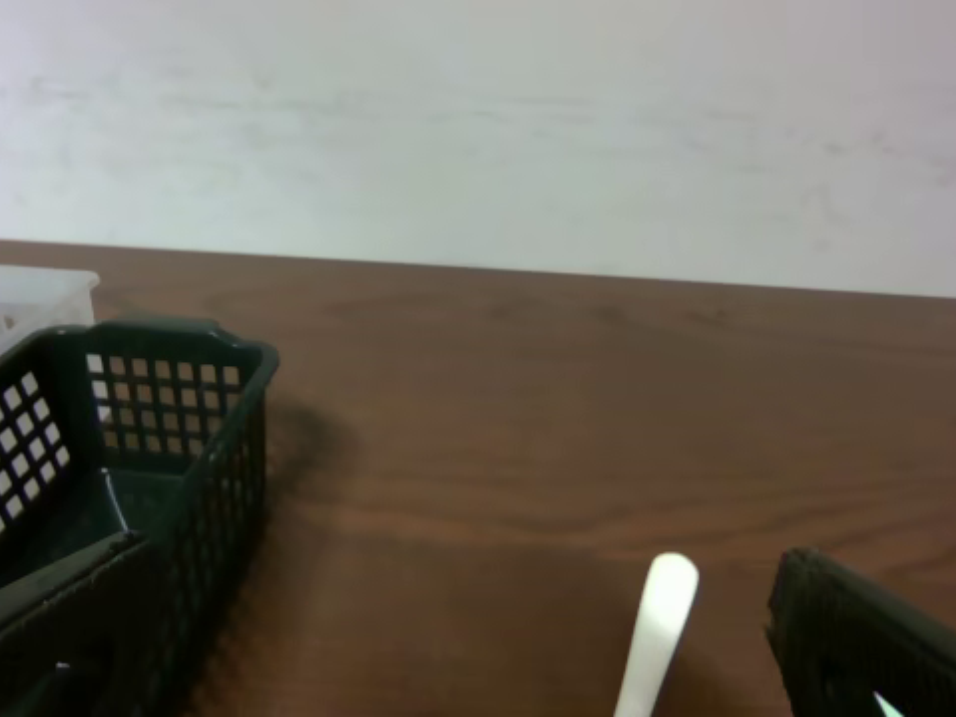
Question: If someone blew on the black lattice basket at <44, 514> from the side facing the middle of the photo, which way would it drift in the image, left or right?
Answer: Left

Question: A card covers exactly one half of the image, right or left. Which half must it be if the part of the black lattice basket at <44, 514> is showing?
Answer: Right

